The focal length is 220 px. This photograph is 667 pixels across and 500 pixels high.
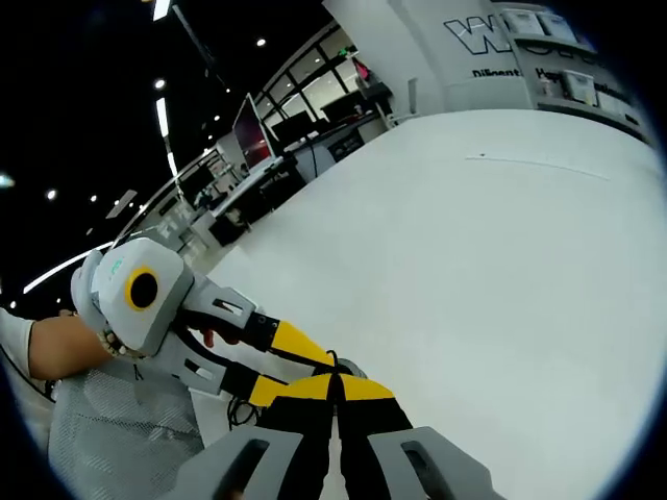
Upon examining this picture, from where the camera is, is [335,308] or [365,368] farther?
[335,308]

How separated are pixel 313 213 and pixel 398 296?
0.976 ft

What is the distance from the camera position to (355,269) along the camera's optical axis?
0.24 m

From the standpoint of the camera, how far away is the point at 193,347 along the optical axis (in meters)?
0.12

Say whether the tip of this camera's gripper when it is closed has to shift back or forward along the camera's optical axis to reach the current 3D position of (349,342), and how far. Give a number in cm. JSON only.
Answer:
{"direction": "forward", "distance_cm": 5.1}

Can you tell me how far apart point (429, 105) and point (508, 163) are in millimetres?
1660

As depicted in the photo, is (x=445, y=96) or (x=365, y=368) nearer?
(x=365, y=368)

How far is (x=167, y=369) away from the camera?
104mm

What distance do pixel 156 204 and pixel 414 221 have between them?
5755 mm

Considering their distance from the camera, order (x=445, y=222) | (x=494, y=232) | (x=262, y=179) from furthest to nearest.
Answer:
(x=262, y=179) → (x=445, y=222) → (x=494, y=232)

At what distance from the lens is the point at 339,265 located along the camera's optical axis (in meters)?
0.26

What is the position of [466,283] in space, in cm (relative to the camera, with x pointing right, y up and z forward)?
(10.8, -1.5, 16.0)

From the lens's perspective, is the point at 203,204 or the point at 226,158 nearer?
the point at 203,204

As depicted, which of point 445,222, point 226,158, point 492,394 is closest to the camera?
point 492,394

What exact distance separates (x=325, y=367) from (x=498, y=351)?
0.386 feet

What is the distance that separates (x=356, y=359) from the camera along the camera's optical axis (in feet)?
0.53

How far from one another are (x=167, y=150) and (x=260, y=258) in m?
4.60

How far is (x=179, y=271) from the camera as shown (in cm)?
11.7

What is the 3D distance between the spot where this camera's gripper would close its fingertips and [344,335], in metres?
0.06

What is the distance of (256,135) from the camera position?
56.4 centimetres

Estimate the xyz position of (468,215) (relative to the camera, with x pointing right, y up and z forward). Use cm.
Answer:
(15.1, 5.8, 21.5)

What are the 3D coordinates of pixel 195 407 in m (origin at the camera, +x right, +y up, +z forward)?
(-0.173, -0.175, 0.187)

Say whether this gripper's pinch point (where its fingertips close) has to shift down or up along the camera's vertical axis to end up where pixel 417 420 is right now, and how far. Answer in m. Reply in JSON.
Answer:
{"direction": "down", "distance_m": 0.035}

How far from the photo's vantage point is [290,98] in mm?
3205

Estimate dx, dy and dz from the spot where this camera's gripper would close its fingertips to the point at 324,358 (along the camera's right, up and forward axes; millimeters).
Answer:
(-12, 1, 9)

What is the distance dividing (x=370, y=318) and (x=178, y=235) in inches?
217.28

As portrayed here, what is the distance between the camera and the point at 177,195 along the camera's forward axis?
4.03 metres
